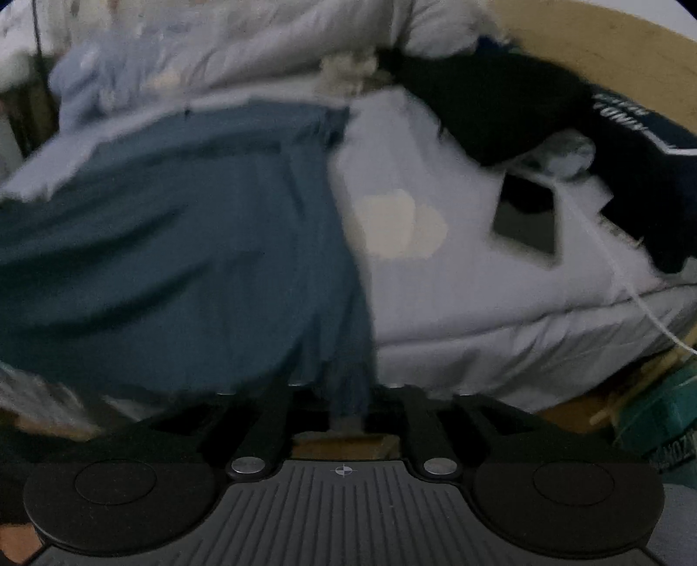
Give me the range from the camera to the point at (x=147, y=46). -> 25.3 in
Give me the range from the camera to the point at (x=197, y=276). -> 10.2 in
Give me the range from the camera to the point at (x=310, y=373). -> 9.0 in
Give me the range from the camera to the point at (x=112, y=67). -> 24.3 in
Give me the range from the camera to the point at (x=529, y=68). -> 14.6 in
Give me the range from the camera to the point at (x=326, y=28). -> 25.8 in
